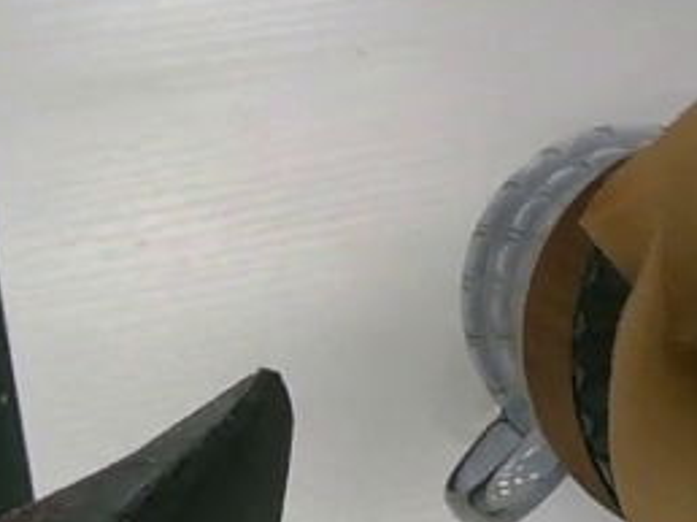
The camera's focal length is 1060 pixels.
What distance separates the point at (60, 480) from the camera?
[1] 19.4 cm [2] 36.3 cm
[2] 36.3 cm
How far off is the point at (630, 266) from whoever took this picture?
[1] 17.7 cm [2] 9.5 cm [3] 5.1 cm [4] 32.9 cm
[1] 17.7 cm
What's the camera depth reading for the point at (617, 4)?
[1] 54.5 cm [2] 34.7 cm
[2] 34.7 cm
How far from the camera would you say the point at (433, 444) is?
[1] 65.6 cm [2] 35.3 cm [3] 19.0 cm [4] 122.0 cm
[2] 35.3 cm
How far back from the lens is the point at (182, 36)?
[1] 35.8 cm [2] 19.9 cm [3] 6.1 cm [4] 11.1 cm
[1] 35.8 cm
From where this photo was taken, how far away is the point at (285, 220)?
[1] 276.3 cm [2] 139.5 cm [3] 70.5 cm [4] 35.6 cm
[4] 35.6 cm
